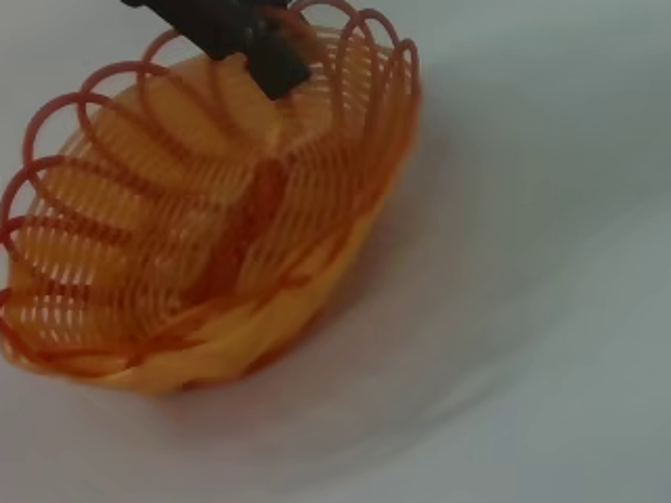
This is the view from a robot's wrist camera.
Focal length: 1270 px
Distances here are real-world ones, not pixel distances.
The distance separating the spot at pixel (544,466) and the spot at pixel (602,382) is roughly 1.3in.
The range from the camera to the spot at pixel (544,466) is 13.2in.
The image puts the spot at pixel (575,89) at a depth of 18.6in.
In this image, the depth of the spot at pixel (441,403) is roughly 14.3in.
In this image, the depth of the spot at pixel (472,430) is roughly 13.8in.
